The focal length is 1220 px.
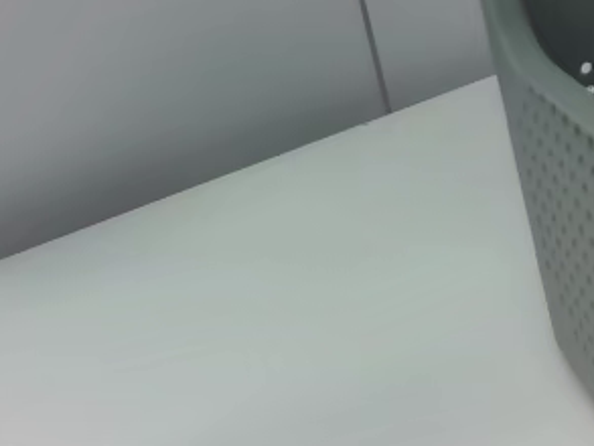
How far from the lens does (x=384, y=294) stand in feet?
1.927

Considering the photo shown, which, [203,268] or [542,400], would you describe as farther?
[203,268]

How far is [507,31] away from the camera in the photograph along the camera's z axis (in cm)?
39.5

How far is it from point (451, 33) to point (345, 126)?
0.291ft

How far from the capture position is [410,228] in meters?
0.635

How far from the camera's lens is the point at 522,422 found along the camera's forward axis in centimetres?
48.0

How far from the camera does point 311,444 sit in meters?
0.502

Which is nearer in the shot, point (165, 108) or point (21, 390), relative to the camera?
point (21, 390)

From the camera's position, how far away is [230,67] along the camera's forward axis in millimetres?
764

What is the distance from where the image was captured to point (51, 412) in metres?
0.576

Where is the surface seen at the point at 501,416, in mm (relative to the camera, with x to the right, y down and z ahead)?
(80, 76, 487)

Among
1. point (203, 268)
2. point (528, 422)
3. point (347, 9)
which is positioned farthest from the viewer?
point (347, 9)

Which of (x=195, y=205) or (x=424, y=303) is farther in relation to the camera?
(x=195, y=205)

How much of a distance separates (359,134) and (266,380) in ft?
0.799

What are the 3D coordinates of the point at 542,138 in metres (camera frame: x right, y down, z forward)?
(0.081, -0.028, 0.412)

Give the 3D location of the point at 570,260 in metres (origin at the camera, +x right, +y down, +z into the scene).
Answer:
(0.094, 0.013, 0.428)

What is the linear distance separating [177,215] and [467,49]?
22.1cm

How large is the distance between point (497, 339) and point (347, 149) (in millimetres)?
236

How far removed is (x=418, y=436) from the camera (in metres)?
0.489

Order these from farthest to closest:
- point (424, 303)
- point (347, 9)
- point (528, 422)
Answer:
point (347, 9) → point (424, 303) → point (528, 422)

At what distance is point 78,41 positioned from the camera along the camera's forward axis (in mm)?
736

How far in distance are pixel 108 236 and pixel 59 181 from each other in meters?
0.067

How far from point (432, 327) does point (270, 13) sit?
27.9 cm
